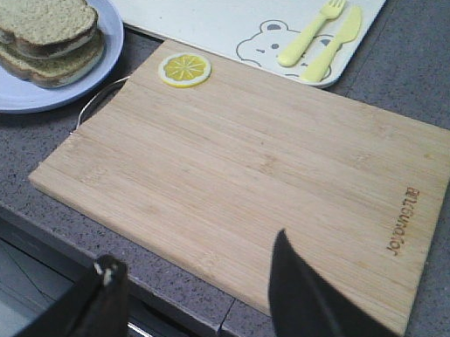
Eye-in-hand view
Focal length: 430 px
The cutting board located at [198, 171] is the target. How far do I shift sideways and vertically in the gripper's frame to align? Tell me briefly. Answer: Shift 0.6cm to the right and 7.1cm down.
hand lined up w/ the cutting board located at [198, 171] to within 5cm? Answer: no
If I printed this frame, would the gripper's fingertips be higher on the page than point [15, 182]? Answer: No.
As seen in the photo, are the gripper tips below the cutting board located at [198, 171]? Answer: Yes.
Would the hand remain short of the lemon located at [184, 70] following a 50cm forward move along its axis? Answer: no
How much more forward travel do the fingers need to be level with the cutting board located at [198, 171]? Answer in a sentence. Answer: Along the tool axis, the cutting board located at [198, 171] sits beyond the tool tip by 26.5cm.
